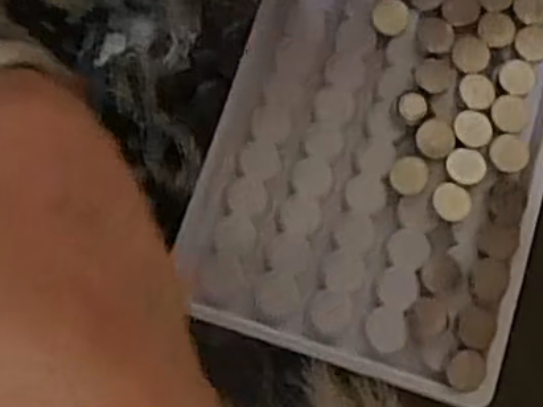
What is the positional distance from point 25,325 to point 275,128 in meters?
0.11

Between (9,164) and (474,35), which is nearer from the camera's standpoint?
(9,164)

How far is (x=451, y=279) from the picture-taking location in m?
0.21

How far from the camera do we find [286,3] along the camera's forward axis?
0.23 meters

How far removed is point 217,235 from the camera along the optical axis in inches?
8.50

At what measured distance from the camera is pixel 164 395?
13.5 cm

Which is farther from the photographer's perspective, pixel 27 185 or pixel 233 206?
pixel 233 206

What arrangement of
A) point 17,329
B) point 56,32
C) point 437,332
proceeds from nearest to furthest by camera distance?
point 17,329, point 437,332, point 56,32

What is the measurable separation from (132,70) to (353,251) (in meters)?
0.09

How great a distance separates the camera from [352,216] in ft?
0.71

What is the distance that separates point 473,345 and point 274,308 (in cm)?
5.5

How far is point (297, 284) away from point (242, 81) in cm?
6.2

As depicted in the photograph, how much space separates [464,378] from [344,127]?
0.08 m

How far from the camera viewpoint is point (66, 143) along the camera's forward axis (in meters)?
0.13

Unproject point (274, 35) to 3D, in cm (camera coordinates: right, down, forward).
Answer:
(0.1, -5.1, 23.1)

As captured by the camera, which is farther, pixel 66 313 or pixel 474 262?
pixel 474 262

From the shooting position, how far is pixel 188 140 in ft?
0.72

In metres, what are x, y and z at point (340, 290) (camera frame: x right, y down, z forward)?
(0.019, 0.024, 0.213)

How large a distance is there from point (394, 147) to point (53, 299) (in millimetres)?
123

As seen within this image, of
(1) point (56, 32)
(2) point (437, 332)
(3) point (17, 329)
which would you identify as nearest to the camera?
(3) point (17, 329)

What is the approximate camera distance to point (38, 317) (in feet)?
0.41

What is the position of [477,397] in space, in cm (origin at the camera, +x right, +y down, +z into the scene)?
(5.6, 5.2, 20.8)

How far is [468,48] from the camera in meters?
0.22
